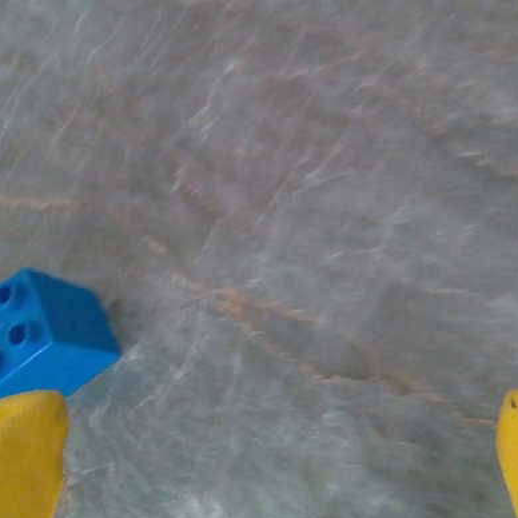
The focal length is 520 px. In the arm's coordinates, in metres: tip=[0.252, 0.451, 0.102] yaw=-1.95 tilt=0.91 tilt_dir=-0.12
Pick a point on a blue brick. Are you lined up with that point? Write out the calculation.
Blue brick: at (36, 333)
Going straight down, the gripper lands at: (363, 428)
Gap right in the picture ≈ -0.095 m
Gap up in the picture ≈ 0.028 m
Picture right, in the arm's axes = (cos(yaw), sin(yaw)) = (cos(-1.95), sin(-1.95)) = (-0.370, -0.929)
Picture up, in the arm's axes = (-sin(yaw), cos(yaw)) = (0.929, -0.370)
Move = gap right * picture right + gap up * picture up = -0.095 * (-0.370, -0.929) + 0.028 * (0.929, -0.370) = (0.061, 0.078) m
Target = tip + move = (0.252, 0.451) + (0.061, 0.078) = (0.313, 0.529) m
Length of the move = sqrt(0.061^2 + 0.078^2) = 0.099 m
Lined up (within 0.02 m)? 0.099 >= 0.02, so no
